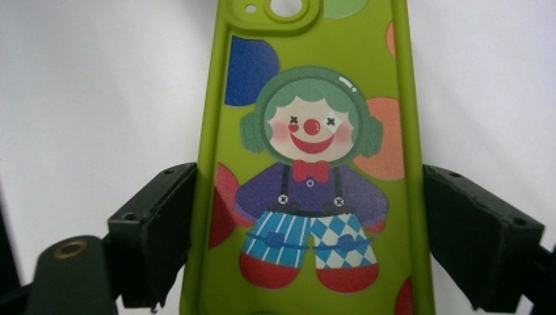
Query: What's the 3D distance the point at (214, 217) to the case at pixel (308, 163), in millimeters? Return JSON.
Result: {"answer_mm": 30}
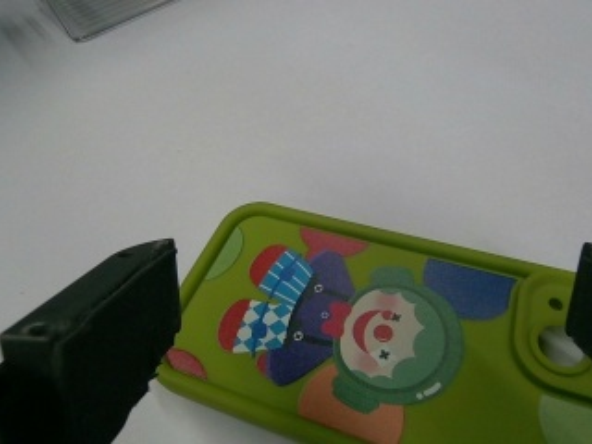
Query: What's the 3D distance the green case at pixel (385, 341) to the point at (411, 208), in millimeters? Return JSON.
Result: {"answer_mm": 64}
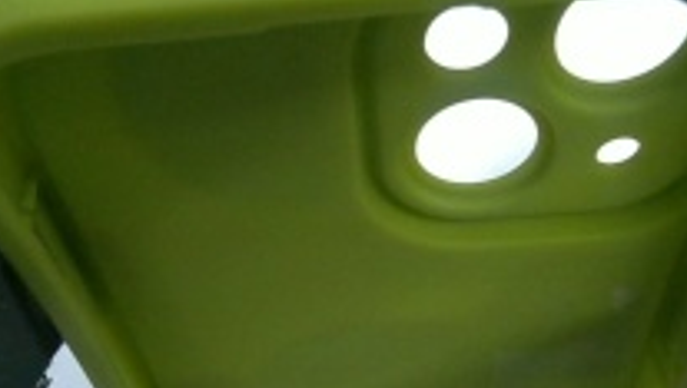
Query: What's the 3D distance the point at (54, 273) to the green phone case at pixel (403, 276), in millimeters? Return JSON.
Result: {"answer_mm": 37}
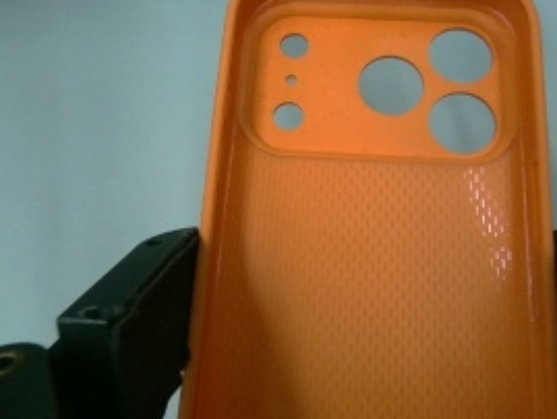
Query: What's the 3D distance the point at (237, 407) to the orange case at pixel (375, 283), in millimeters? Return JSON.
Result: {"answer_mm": 35}
